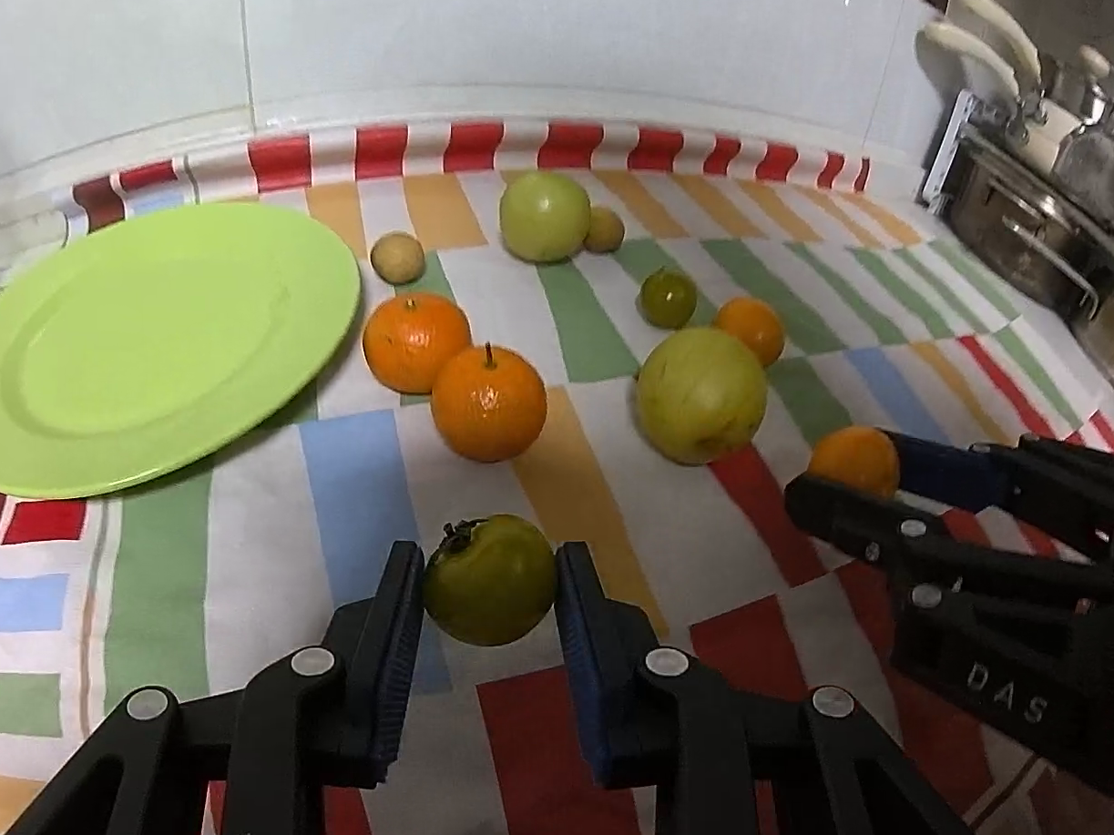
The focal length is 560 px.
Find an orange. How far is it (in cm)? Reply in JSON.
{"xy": [855, 458], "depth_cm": 14.1}
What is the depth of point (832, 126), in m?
0.424
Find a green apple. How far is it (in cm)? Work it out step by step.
Location: (546, 217)
Opposite edges: (498, 217), (591, 217)
Span in the image = 591 - 498 = 93 px
True span ≈ 4.8 cm
Depth = focal length * true span / span in the image = 560 * 4.8 / 93 = 28.9 cm
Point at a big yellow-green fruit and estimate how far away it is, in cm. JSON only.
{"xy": [702, 394], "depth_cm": 17.6}
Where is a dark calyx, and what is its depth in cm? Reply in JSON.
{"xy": [460, 534], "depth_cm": 11.0}
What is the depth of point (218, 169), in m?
0.318
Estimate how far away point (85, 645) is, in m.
0.132
